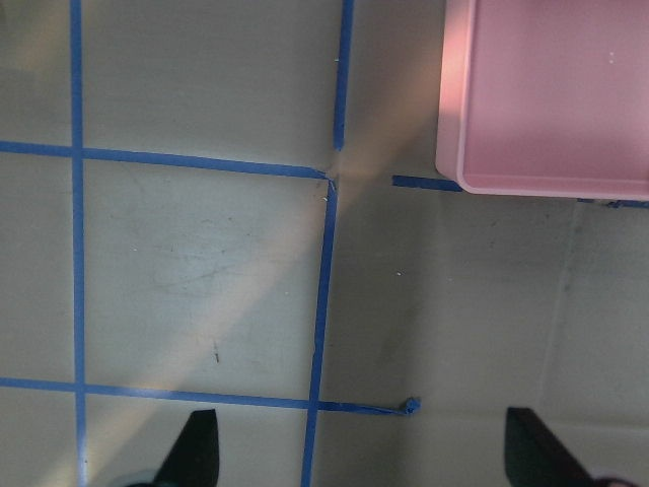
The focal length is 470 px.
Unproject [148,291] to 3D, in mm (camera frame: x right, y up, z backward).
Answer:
(-176, -46, -464)

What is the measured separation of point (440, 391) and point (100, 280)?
36.2 cm

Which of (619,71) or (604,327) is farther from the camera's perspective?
(604,327)

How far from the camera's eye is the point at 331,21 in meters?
0.421

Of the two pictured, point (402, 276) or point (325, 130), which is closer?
point (325, 130)

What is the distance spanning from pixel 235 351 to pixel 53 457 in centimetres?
23.0

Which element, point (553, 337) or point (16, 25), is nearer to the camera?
point (16, 25)

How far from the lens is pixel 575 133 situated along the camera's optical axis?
442 millimetres

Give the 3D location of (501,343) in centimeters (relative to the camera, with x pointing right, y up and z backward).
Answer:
(18.0, -10.1, -48.5)

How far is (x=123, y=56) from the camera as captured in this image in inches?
16.61

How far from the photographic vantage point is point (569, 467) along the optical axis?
11.1 cm

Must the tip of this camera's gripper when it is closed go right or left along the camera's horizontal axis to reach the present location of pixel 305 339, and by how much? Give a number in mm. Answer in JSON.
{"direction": "left", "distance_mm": 34}

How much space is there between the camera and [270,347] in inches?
18.87

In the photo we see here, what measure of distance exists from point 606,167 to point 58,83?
517 mm

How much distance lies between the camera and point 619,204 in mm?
459

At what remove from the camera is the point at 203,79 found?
1.403 ft

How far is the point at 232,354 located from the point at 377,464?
0.649 ft

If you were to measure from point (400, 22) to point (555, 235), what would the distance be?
25.2cm

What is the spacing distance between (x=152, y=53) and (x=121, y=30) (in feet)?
0.107

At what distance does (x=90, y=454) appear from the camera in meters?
0.497

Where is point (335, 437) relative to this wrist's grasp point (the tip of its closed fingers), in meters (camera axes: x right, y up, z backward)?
(-0.004, -0.147, -0.341)

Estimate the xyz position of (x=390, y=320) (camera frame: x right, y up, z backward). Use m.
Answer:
(0.065, -0.076, -0.477)

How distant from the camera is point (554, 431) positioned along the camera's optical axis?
0.506m

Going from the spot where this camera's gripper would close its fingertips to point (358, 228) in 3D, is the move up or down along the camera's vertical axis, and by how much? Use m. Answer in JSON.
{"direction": "up", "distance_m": 0.074}

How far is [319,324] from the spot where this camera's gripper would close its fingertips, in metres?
0.317
